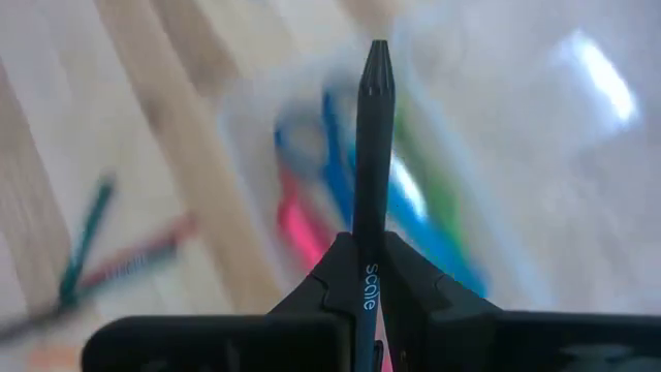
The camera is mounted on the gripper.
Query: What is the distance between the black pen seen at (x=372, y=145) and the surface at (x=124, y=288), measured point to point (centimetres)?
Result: 22.9cm
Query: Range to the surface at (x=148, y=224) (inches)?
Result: 9.5in
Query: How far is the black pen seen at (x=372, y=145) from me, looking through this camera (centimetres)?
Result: 8.7cm
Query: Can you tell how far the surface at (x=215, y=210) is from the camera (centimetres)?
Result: 23.8cm
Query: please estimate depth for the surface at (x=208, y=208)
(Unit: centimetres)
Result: 23.9cm
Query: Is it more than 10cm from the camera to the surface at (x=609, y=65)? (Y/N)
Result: Y
